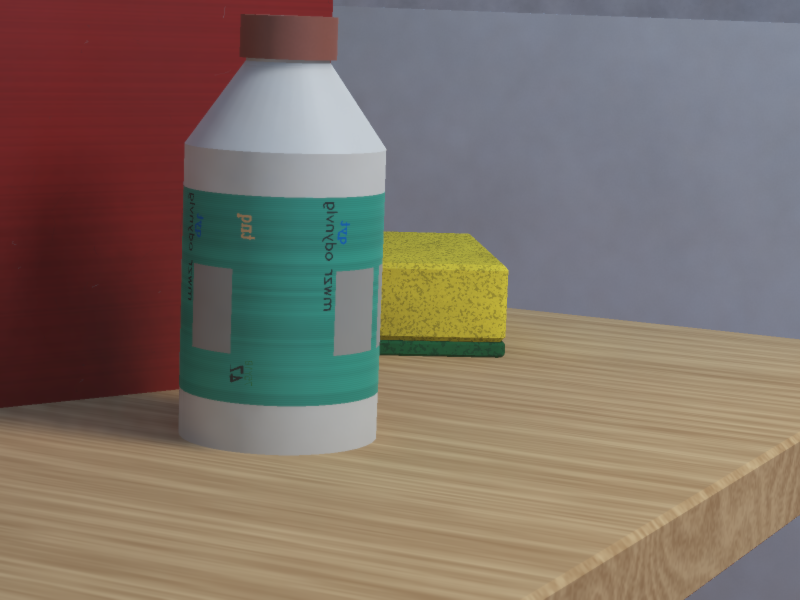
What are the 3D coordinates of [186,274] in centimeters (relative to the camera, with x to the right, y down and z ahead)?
(-6.5, -0.8, 62.3)

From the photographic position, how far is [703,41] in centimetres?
113.0

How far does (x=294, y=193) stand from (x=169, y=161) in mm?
106

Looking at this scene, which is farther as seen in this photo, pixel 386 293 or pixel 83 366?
pixel 386 293

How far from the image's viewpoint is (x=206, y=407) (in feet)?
2.03

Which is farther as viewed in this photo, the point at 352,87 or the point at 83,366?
the point at 352,87

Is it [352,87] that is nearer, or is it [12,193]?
[12,193]

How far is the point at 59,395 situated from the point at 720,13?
2.61 m

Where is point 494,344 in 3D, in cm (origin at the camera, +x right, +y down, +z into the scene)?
(3.7, 1.7, 79.6)

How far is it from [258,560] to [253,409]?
0.390 feet

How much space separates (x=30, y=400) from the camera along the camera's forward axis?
0.67 m

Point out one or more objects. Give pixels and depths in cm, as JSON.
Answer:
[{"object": "bottle", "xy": [282, 253], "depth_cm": 60.3}]

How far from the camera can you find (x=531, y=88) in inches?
46.45

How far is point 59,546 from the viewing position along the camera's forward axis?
19.77 inches

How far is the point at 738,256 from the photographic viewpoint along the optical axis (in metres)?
1.14

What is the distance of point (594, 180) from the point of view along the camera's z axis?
116.9 centimetres

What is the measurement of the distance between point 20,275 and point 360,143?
0.425 feet

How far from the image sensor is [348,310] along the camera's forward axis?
0.61 m
